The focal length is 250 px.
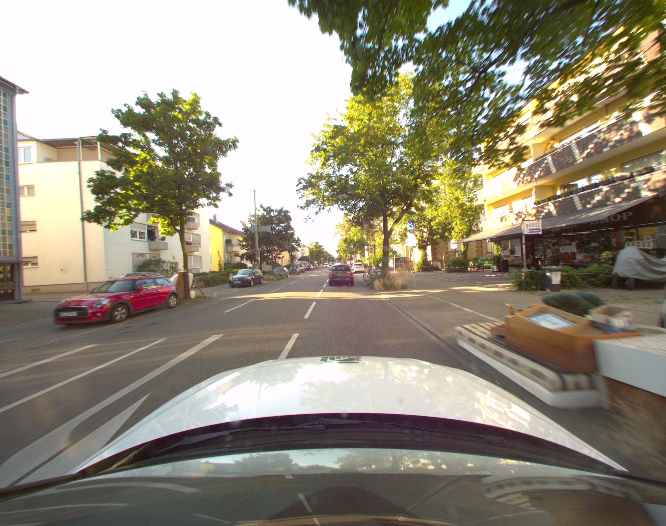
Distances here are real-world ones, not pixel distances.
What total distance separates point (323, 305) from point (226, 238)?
38347 mm

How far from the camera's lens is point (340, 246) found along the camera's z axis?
61.2 m

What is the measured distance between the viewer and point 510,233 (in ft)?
49.3

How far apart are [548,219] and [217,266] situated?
4101cm

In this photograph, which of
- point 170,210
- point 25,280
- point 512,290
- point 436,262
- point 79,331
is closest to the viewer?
point 79,331

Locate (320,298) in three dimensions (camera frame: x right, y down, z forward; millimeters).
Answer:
(-773, 1581, 10833)

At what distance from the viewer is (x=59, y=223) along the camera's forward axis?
19815mm

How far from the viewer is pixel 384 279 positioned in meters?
13.6

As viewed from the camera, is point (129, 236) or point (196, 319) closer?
point (196, 319)

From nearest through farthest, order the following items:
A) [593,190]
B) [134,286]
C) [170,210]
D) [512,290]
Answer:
[134,286] → [512,290] → [170,210] → [593,190]

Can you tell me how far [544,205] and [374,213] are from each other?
34.6 ft

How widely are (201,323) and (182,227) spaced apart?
25.2 ft

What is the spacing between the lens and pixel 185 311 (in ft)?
31.7

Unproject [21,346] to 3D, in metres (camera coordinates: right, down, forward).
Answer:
(-7.43, 1.97, 5.85)

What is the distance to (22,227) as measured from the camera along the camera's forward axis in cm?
1417

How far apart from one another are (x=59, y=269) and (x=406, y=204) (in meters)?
27.0

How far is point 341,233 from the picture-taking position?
68042 millimetres

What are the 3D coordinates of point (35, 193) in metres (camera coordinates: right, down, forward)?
(-23.95, -5.37, 19.76)

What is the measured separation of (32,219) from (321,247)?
6278 cm

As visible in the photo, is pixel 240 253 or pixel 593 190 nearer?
pixel 593 190

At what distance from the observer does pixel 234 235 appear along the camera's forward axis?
4521 centimetres

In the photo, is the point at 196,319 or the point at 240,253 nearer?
the point at 196,319

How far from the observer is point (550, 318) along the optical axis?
3.09m
